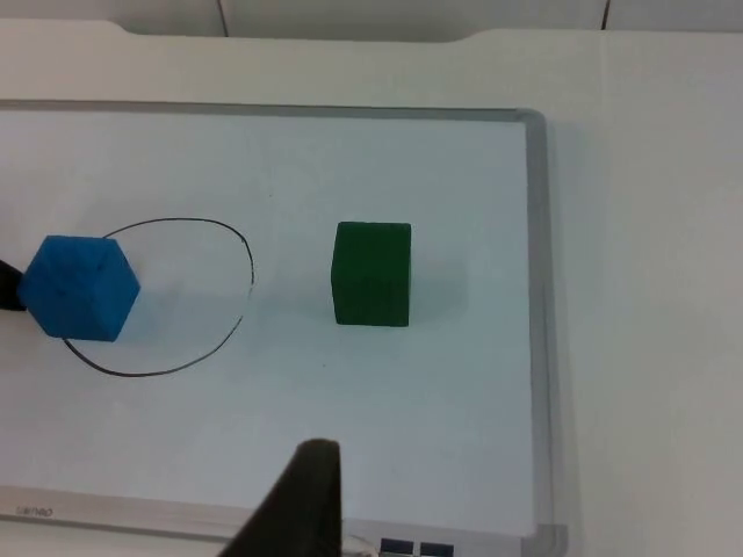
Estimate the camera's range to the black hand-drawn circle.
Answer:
about 55.0 cm
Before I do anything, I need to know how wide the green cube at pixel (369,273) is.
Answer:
about 4.8 cm
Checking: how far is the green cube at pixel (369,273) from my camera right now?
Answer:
about 43.0 cm
